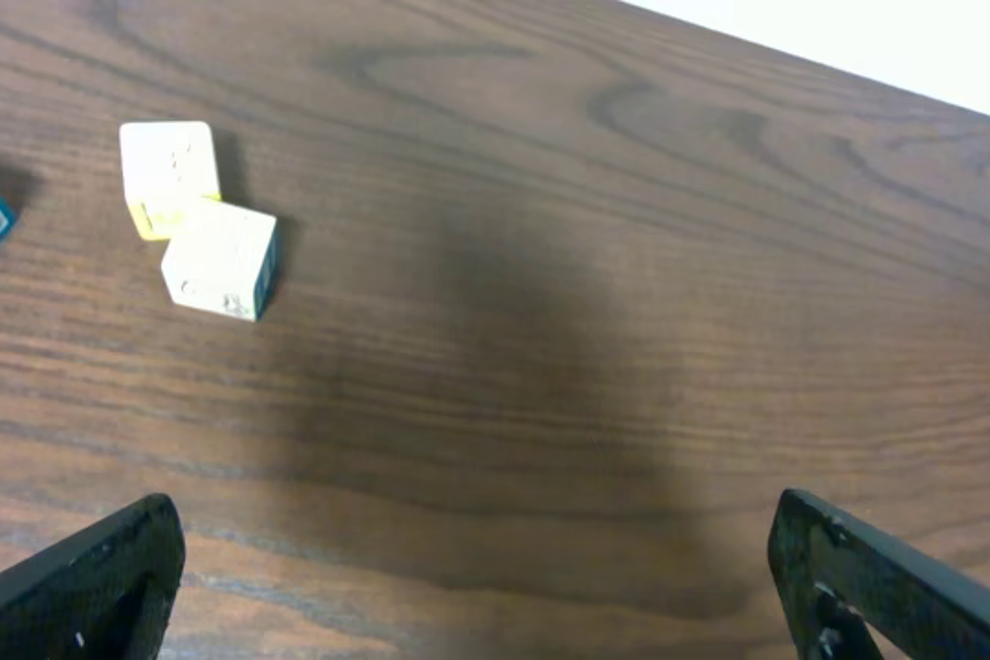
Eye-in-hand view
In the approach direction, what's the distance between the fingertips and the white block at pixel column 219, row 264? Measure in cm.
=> Around 11.7 cm.
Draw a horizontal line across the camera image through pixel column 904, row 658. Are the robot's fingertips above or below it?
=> Above.
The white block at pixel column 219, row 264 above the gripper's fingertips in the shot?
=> Yes.
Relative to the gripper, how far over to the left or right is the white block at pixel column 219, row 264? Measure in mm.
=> 83 mm to the left.
